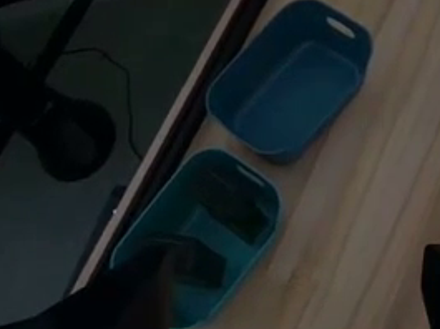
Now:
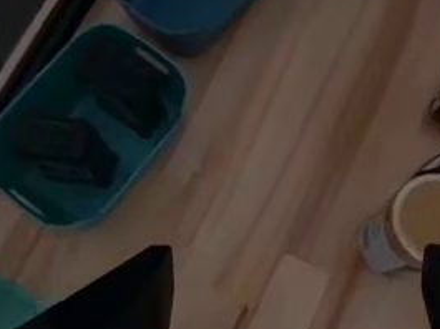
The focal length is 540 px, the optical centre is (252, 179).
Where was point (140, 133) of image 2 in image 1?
[244, 240]
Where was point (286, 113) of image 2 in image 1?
[377, 215]
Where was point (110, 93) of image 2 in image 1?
[216, 209]
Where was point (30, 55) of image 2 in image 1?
[152, 173]
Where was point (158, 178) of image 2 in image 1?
[261, 279]
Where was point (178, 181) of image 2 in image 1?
[279, 282]
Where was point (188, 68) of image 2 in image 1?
[283, 178]
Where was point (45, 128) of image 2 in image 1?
[162, 247]
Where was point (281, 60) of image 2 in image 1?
[370, 164]
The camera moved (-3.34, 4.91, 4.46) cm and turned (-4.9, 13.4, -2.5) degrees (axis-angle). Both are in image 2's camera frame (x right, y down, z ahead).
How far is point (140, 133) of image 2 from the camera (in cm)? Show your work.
Match in image 1: (244, 240)
Lens distortion: small
Without the rotation = (244, 240) rotated by (4.9, -13.4, 2.5) degrees = (114, 191)
Parallax in y = 191 − 133 = 58 px
Pixels from centre = 191 − 179 = 12 px
Depth = (focal length × move down − pixels from centre × move ahead) ÷ parallax = (540 × 4.91 − 12 × 4.46) ÷ 58 = (2651.4 − 53.52) ÷ 58 = 2597.88 ÷ 58 = 44.8 cm
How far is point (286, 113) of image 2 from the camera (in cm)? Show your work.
Match in image 1: (377, 215)
Lens distortion: small
Without the rotation = (377, 215) rotated by (4.9, -13.4, 2.5) degrees = (248, 171)
Parallax in y = 171 − 113 = 58 px
Pixels from centre = 171 − 179 = -8 px
Depth = (focal length × move down − pixels from centre × move ahead) ÷ parallax = (540 × 4.91 − (-8) × 4.46) ÷ 58 = (2651.4 − (-35.68)) ÷ 58 = 2687.08 ÷ 58 = 46.3 cm
